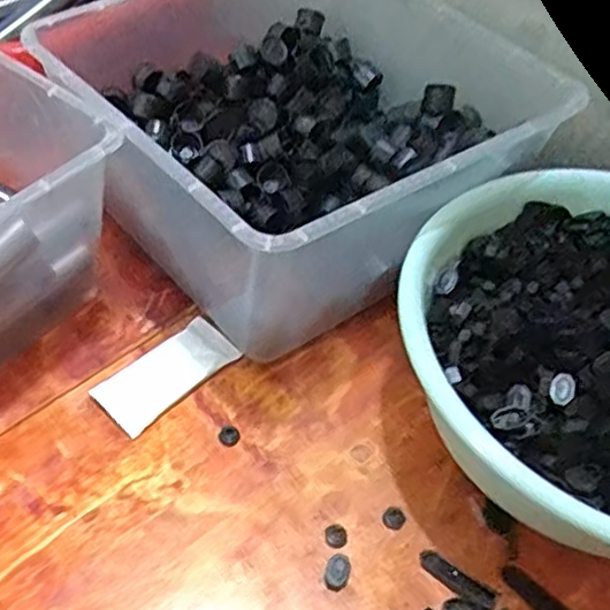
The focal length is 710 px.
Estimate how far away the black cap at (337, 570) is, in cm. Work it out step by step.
Edges: (337, 553), (337, 592)
Real span: about 2.4 cm
Span in pixels = 592 - 553 = 39 px
Distance = focal length * real span / span in pixels = 710 * 2.4 / 39 = 43.7 cm
